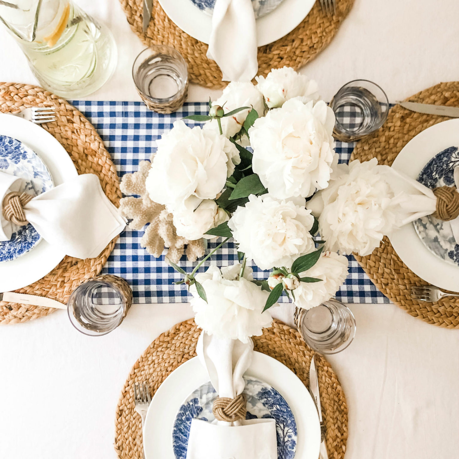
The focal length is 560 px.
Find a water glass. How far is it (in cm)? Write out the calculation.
Position in the image: (161, 78)
Endpoints: (153, 46), (170, 112)
Size in the image = sqrt((170 - 153)**2 + (112 - 46)**2) = 68 px
Real size ~ 10.6 cm
Distance from the camera = focal length * real size / size in the image = 560 * 10.6 / 68 = 87.3 cm
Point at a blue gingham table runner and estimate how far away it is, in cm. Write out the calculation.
Position in the image: (128, 254)
Endpoints: (73, 102), (385, 302)
Size in the image = sqrt((385 - 73)**2 + (302 - 102)**2) = 371 px
Real size ~ 59.1 cm
Distance from the camera = focal length * real size / size in the image = 560 * 59.1 / 371 = 89.2 cm
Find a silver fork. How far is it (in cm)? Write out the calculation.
Position in the image: (37, 114)
Endpoints: (10, 114), (55, 115)
Size in the image = sqrt((55 - 10)**2 + (115 - 114)**2) = 45 px
Real size ~ 7.0 cm
Distance from the camera = focal length * real size / size in the image = 560 * 7.0 / 45 = 87.1 cm
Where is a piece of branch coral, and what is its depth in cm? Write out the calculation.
Position in the image: (155, 220)
Endpoints: (123, 177), (191, 261)
Size in the image = sqrt((191 - 123)**2 + (261 - 177)**2) = 108 px
Real size ~ 16.5 cm
Distance from the camera = focal length * real size / size in the image = 560 * 16.5 / 108 = 85.6 cm
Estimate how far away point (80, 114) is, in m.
0.886
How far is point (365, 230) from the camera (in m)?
0.600
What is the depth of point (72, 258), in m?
0.895
